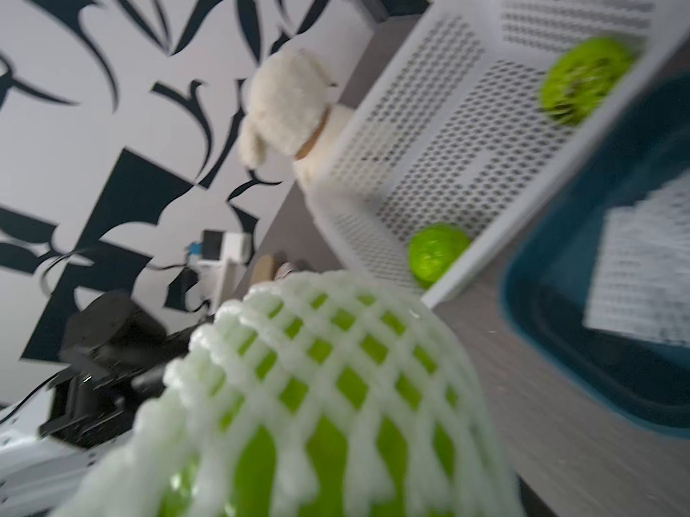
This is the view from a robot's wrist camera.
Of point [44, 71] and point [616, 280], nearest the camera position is point [616, 280].
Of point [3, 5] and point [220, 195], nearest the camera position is point [3, 5].
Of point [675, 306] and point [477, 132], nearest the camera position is point [675, 306].
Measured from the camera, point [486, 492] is 6.4 cm away.
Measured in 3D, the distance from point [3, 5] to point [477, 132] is 64.6 cm.
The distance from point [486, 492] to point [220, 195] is 71.3 cm.
